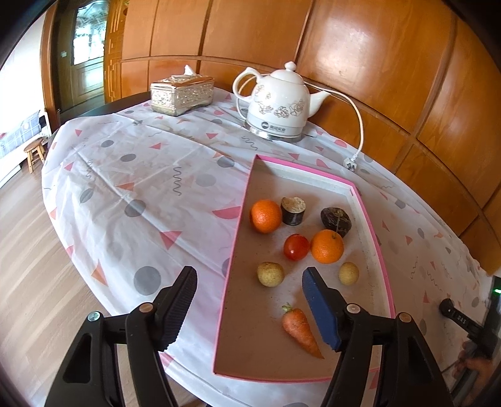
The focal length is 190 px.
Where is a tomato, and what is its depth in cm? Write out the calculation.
Position in the image: (296, 246)
Opposite edges: (288, 259), (303, 236)
Apparent size = √((303 - 288)² + (259 - 236)²) = 27 px
Actual size ≈ 3.0 cm
Depth = focal length × actual size / apparent size = 190 × 3.0 / 27 = 21.1 cm
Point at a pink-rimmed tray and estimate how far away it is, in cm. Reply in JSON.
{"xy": [360, 250], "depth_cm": 24.2}
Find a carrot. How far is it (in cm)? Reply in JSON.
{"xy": [300, 329], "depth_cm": 14.3}
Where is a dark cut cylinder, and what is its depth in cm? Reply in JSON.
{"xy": [293, 210], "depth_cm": 23.2}
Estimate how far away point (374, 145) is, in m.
0.427
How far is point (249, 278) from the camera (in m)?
0.187
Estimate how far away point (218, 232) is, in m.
0.221
